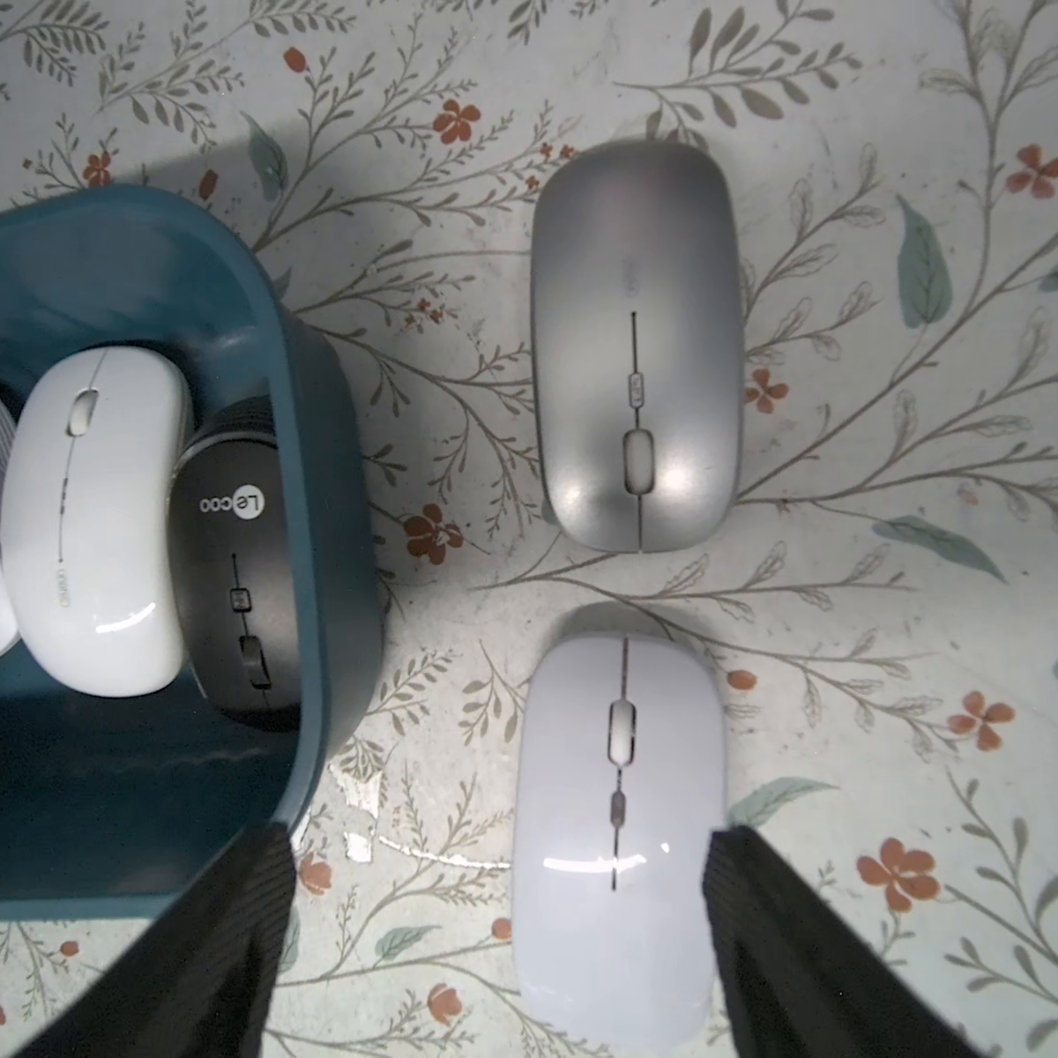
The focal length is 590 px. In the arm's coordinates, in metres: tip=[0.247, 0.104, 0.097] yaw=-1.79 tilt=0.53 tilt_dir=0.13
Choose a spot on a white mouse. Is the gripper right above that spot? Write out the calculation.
White mouse: at (613, 823)
Going straight down, the gripper lands at: (558, 719)
Gap right in the picture ≈ 0.016 m
Gap up in the picture ≈ -0.024 m
Picture right, in the arm's axes = (cos(yaw), sin(yaw)) = (cos(-1.79), sin(-1.79)) = (-0.217, -0.976)
Picture up, in the arm's axes = (-sin(yaw), cos(yaw)) = (0.976, -0.217)
Move = gap right × picture right + gap up × picture up = 0.016 × (-0.217, -0.976) + (-0.024) × (0.976, -0.217) = (-0.027, -0.010) m
Target = tip + move = (0.247, 0.104) + (-0.027, -0.010) = (0.220, 0.094) m
Distance to move = √((-0.027)² + (-0.010)²) = 0.029 m
Lined up (within 0.02 m)? 0.029 ≥ 0.02, so no
